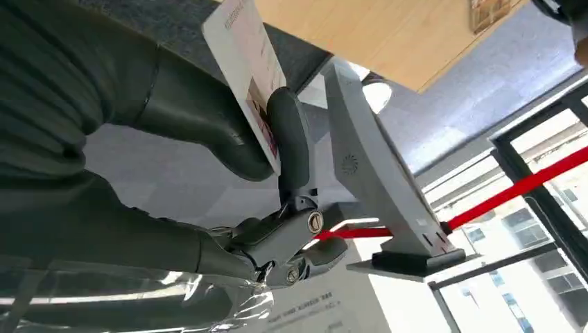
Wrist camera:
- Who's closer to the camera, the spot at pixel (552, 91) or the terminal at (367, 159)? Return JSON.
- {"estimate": "terminal at (367, 159)"}
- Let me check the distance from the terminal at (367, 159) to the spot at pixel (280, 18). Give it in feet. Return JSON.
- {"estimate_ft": 3.3}
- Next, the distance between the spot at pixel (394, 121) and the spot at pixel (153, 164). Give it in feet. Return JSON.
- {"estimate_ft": 5.7}
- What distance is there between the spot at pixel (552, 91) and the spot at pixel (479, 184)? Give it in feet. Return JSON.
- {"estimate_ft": 4.0}
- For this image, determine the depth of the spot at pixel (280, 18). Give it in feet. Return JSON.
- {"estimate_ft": 1.1}
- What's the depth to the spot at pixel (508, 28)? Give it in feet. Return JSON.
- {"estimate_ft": 5.8}
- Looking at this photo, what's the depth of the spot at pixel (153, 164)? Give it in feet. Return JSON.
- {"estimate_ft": 6.0}
